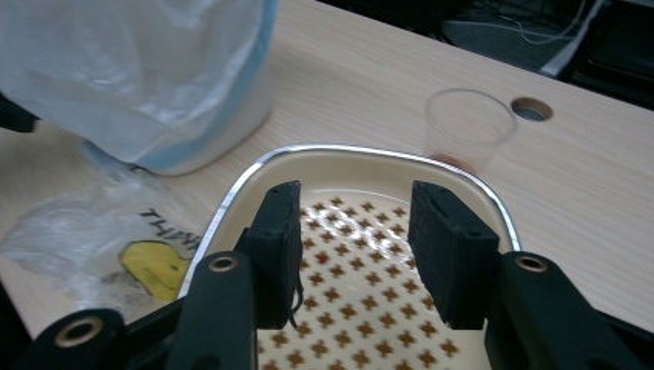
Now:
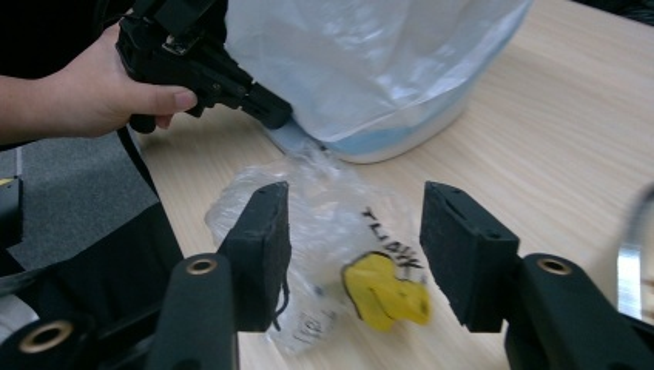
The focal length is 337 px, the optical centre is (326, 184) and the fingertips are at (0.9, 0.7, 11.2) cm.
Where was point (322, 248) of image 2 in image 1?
[96, 246]
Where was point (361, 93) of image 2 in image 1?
[135, 120]
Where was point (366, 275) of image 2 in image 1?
[136, 259]
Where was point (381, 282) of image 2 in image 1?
[150, 262]
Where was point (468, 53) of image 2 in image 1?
[219, 77]
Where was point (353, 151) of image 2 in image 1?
[161, 166]
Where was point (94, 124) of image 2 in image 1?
out of view
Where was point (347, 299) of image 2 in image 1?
[136, 282]
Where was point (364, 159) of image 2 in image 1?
[177, 171]
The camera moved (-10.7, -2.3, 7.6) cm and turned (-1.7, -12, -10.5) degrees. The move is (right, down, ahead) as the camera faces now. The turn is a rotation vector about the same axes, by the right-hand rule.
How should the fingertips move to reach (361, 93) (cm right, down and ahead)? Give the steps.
In image 1: (135, 120)
Lens distortion: small
Corrected for the turn = (135, 120) rotated by (1.7, 12, 10.5) degrees = (232, 90)
Parallax in x = 232 - 361 = -129 px
Pixels from centre = 232 - 326 = -94 px
Depth = (focal length * move right - pixels from centre * move ahead) / parallax = (337 * (-10.7) - (-94) * 7.6) / (-129) = (-3605.9 - (-714.4)) / (-129) = -2891.5 / (-129) = 22.4 cm
Right of the camera = (x - centre x) * depth / focal length = (361 - 326) * 22.4 / 337 = 2.3 cm
Down from the camera = (y - centre y) * depth / focal length = (93 - 184) * 22.4 / 337 = -6.0 cm
From the fingertips = (right, down, depth) - fingertips = (2.3, -6.0, 22.4) - (0.9, 0.7, 11.2) = (1.4, -6.7, 11.2) cm
Would closing now pinch that exact spot? no
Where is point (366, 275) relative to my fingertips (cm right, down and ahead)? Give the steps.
In image 1: (136, 259)
Lens distortion: small
Corrected for the turn = (136, 259) rotated by (1.7, 12, 10.5) degrees = (212, 216)
Parallax in x = 212 - 366 = -154 px
Pixels from centre = 212 - 326 = -114 px
Depth = (focal length * move right - pixels from centre * move ahead) / parallax = (337 * (-10.7) - (-114) * 7.6) / (-154) = (-3605.9 - (-866.4)) / (-154) = -2739.5 / (-154) = 17.8 cm
Right of the camera = (x - centre x) * depth / focal length = (366 - 326) * 17.8 / 337 = 2.1 cm
Down from the camera = (y - centre y) * depth / focal length = (275 - 184) * 17.8 / 337 = 4.8 cm
From the fingertips = (right, down, depth) - fingertips = (2.1, 4.8, 17.8) - (0.9, 0.7, 11.2) = (1.2, 4.1, 6.6) cm
Would closing now pinch that exact spot? no
